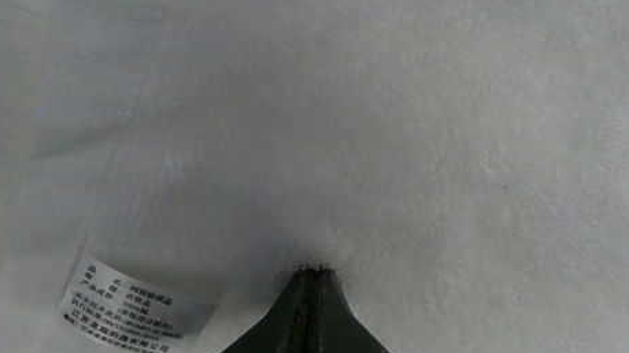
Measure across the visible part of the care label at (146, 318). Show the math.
Physical size ≈ 3.7 cm
Edges: (67, 288), (194, 337)
Size in pixels = √((194 - 67)² + (337 - 288)²) = 136 px
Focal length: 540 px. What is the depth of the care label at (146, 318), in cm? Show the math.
Distance from the camera = focal length · physical size / size in pixels = 540 · 3.7 / 136 = 14.7 cm
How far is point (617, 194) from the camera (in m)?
0.146
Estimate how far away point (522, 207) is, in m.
0.144
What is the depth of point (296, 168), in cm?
12.8
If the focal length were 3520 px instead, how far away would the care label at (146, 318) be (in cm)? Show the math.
Distance from the camera = focal length · physical size / size in pixels = 3520 · 3.7 / 136 = 95.8 cm
